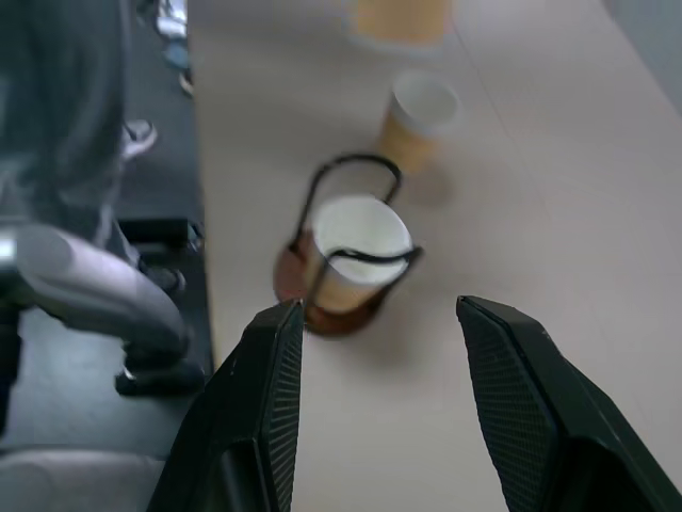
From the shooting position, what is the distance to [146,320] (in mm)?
606

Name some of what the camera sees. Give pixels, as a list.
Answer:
- holder (301, 286)

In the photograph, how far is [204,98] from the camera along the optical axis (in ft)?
1.448

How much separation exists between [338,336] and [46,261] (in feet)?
1.037

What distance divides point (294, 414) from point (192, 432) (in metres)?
0.022

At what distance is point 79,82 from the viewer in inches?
23.04

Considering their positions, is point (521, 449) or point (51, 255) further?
point (51, 255)

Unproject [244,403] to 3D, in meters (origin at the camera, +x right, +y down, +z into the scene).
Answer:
(-0.014, 0.023, 0.065)

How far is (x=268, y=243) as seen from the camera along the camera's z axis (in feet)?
1.250

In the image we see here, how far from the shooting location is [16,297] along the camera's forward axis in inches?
16.60

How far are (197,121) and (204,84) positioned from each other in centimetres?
5.2

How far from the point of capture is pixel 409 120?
15.30 inches

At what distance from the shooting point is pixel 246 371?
7.1 centimetres

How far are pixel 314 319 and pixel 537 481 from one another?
0.291m

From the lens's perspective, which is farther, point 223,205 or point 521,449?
point 223,205

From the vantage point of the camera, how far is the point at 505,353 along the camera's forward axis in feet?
0.251

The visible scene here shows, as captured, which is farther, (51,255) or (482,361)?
(51,255)

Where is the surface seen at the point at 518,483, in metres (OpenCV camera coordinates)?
(0.031, 0.039, 0.072)
